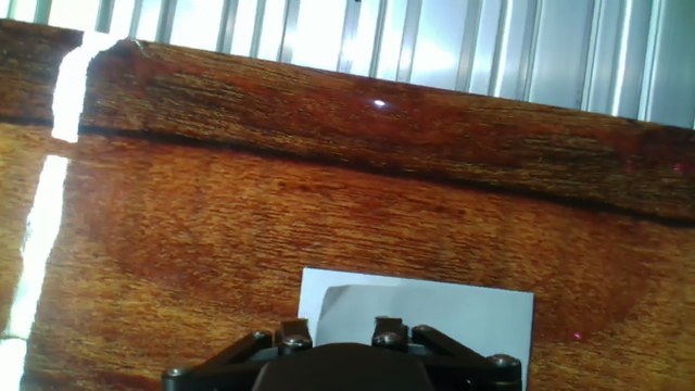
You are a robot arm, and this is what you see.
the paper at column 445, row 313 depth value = 32.4 cm
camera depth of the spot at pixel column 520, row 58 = 33.1 cm
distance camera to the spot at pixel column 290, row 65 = 32.6 cm
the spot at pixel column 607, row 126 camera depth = 33.1 cm
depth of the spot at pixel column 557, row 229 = 32.8 cm
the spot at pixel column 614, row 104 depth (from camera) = 33.2 cm
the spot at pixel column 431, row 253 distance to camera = 32.5 cm
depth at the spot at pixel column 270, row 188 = 32.3 cm
